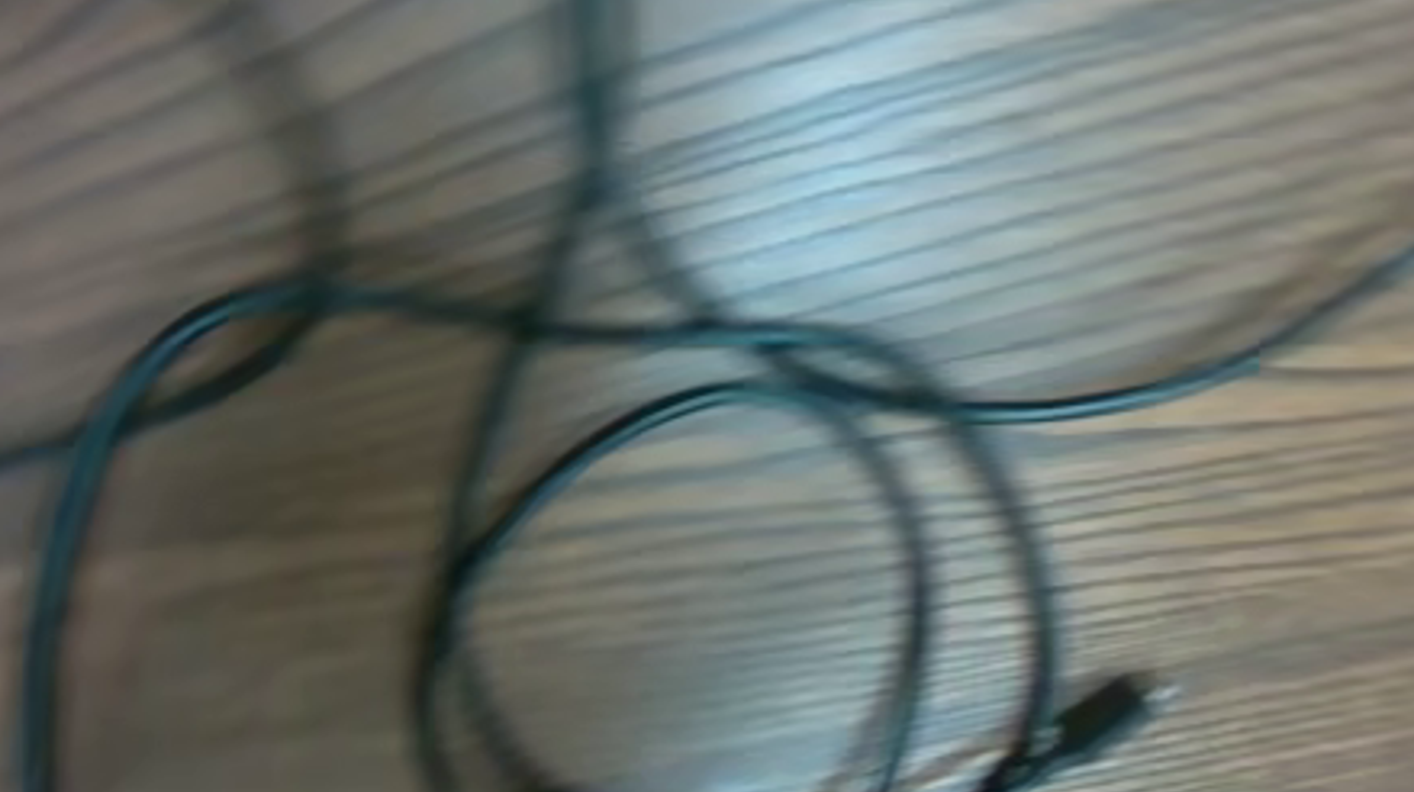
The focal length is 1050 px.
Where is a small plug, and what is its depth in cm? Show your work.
Position in the image: (1122, 703)
Edges: (1050, 757), (1157, 679)
Apparent span = √((1157 - 1050)² + (757 - 679)²) = 132 px
True span ≈ 3.3 cm
Distance from the camera = focal length × true span / apparent span = 1050 × 3.3 / 132 = 26.2 cm
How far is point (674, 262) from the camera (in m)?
0.218
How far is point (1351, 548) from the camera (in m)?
0.263
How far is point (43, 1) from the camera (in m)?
0.187
